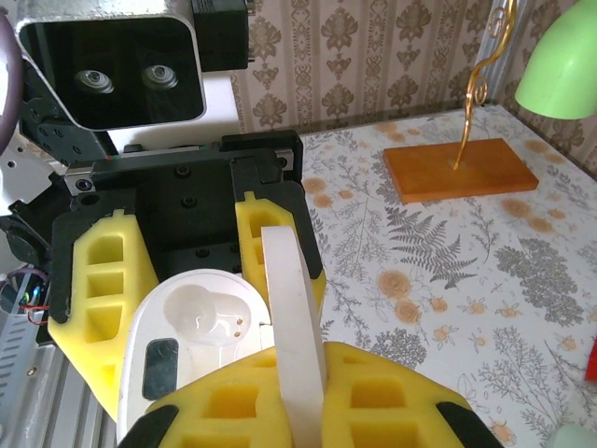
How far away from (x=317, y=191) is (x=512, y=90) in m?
0.48

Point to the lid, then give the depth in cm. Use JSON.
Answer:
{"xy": [294, 318], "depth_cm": 7.5}

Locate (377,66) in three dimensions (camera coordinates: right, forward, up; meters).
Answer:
(0.151, 0.719, 0.311)

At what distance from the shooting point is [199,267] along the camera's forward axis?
0.16 meters

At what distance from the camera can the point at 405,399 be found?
6.4cm

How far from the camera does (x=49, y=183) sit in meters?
0.38

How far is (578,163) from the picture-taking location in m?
0.61

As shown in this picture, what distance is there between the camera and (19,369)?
15.70 inches

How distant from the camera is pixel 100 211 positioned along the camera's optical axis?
12.4 centimetres

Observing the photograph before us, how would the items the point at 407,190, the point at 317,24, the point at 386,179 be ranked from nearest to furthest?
the point at 407,190
the point at 386,179
the point at 317,24

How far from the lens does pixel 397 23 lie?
66.8 centimetres

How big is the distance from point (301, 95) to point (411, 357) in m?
0.54

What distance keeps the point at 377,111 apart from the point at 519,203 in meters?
0.36

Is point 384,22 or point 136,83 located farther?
point 384,22

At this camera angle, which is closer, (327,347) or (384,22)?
(327,347)

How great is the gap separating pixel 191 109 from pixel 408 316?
378mm

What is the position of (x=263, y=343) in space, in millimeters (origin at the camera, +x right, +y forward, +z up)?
(-10, 99, -32)

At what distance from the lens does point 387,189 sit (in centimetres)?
57.8
